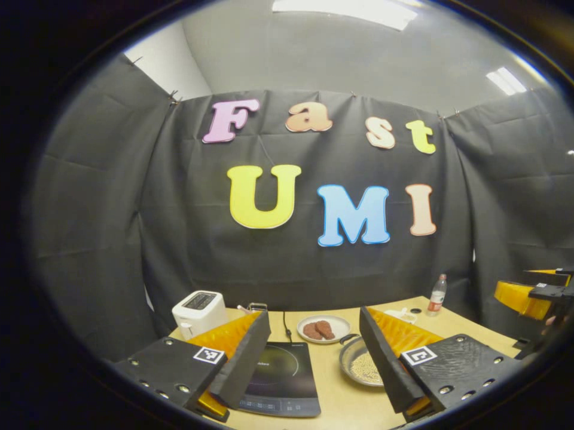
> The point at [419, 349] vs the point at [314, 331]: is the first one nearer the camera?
Yes.
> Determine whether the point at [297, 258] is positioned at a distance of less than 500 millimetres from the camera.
No.
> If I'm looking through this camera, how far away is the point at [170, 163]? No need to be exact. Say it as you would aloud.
Eight hundred ninety-six millimetres.
